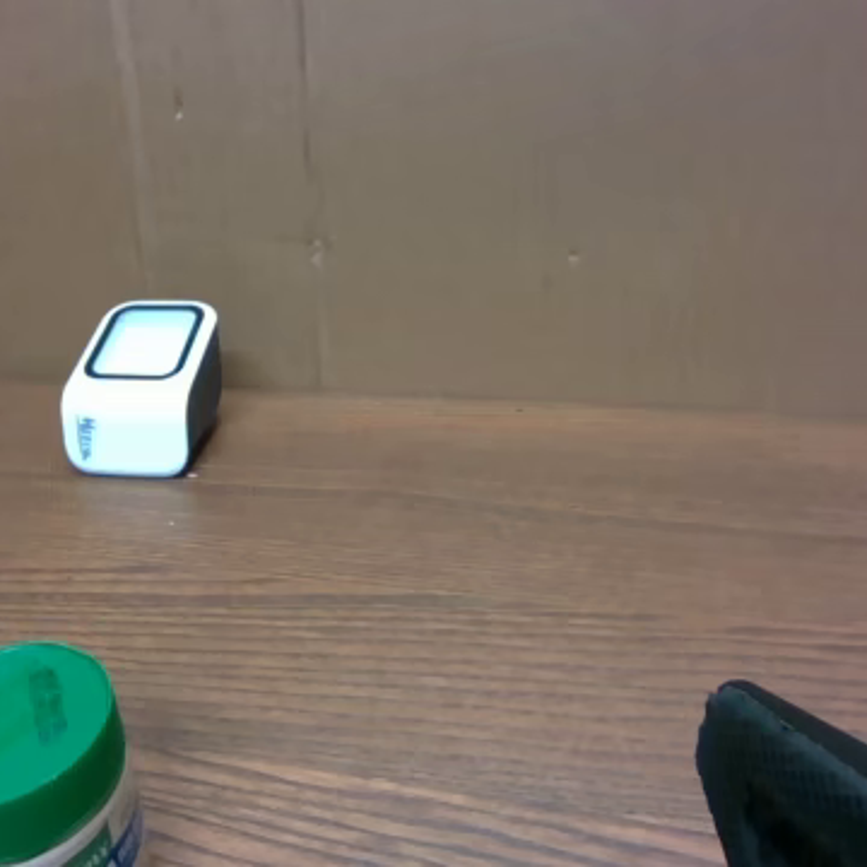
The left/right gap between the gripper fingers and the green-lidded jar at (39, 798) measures 80mm left.
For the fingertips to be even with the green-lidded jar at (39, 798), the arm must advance 79mm.
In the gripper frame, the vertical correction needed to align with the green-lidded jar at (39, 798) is 109mm down.
